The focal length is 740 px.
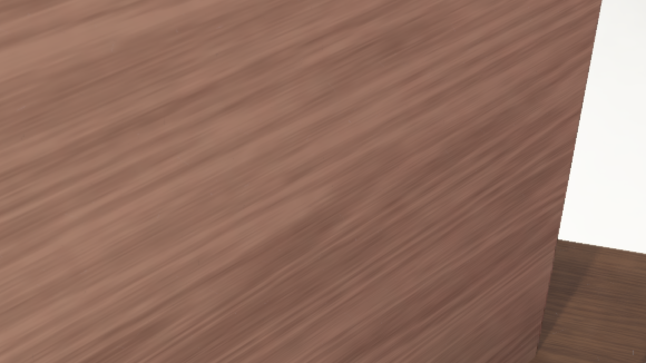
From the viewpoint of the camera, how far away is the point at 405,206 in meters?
0.389

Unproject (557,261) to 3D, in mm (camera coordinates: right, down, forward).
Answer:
(222, 75, 701)

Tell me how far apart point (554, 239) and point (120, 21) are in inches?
15.26

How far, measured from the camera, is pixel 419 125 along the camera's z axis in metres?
0.362

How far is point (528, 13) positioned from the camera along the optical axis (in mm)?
376

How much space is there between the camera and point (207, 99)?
27.1cm

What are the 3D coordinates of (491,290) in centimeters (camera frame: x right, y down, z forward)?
(11.5, 7.4, 50.4)

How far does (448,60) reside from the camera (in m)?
0.352

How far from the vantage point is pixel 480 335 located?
52.9 centimetres

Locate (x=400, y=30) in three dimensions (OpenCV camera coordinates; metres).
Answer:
(0.034, -0.066, 0.320)

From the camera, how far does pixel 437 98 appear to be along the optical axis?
0.361 m

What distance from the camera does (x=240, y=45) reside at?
26.8 cm

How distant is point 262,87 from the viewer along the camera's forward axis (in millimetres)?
285
